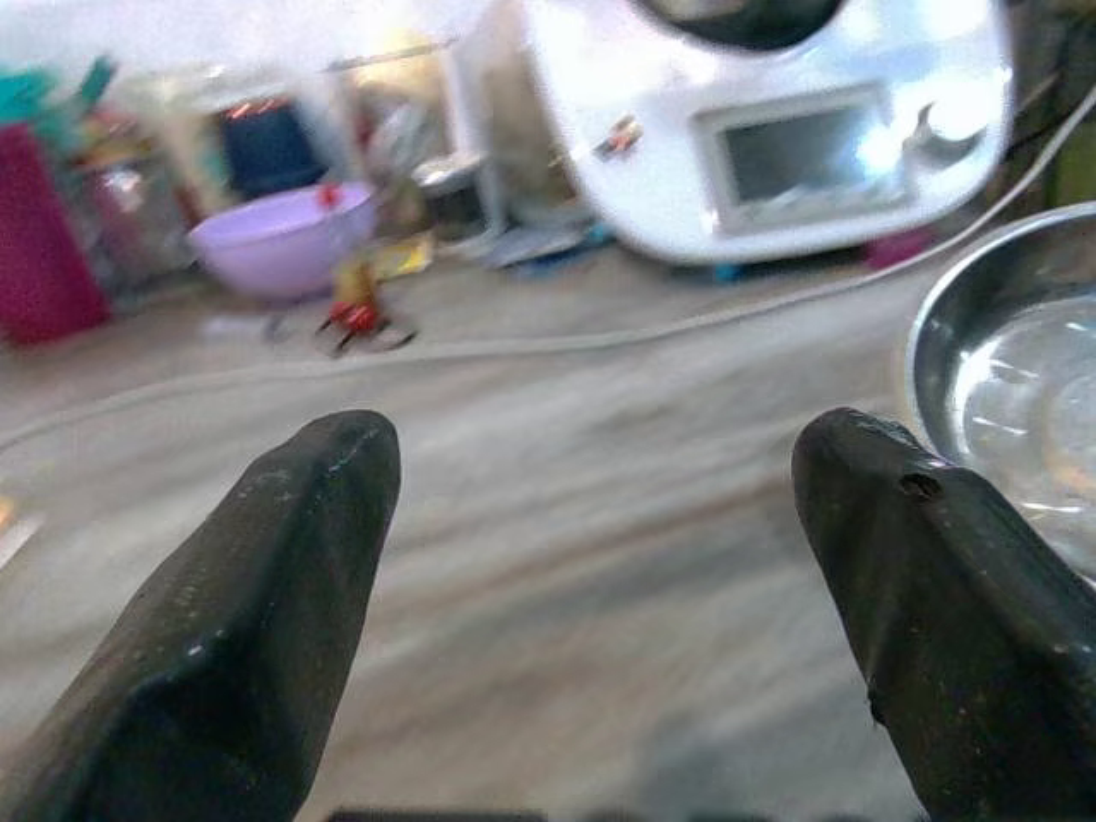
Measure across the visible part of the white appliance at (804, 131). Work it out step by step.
Actual size ≈ 27.0 cm
Edges: (557, 131), (1007, 131)
Size in the image = 1007 − 557 = 450 px
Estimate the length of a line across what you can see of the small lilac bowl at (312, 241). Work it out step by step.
Actual size ≈ 12.3 cm
Edges: (204, 266), (374, 227)
Size in the image = √((374 − 204)² + (266 − 227)²) = 174 px
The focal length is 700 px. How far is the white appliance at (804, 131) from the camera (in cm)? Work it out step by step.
Depth = focal length × actual size / size in the image = 700 × 27.0 / 450 = 42.0 cm
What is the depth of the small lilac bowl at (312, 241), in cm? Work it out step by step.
Depth = focal length × actual size / size in the image = 700 × 12.3 / 174 = 49.5 cm
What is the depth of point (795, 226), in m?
0.410
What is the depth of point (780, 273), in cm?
42.6
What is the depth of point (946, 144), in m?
0.415
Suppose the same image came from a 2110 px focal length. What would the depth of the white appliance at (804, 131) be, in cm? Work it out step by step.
Depth = focal length × actual size / size in the image = 2110 × 27.0 / 450 = 126.6 cm
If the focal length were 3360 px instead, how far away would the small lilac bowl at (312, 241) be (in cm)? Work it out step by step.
Depth = focal length × actual size / size in the image = 3360 × 12.3 / 174 = 237.5 cm
